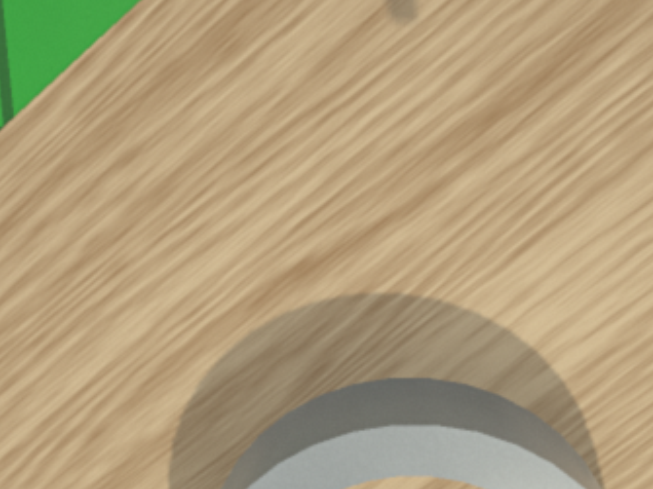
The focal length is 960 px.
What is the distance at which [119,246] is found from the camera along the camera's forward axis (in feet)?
0.714

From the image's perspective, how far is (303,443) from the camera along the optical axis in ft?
0.679

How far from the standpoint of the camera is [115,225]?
0.710 ft

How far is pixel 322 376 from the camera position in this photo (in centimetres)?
22.5

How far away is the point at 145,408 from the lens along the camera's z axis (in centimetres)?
22.9

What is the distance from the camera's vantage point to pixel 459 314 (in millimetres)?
220

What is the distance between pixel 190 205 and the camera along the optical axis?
0.214 m

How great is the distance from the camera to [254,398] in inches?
8.93

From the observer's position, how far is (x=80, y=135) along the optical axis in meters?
0.211
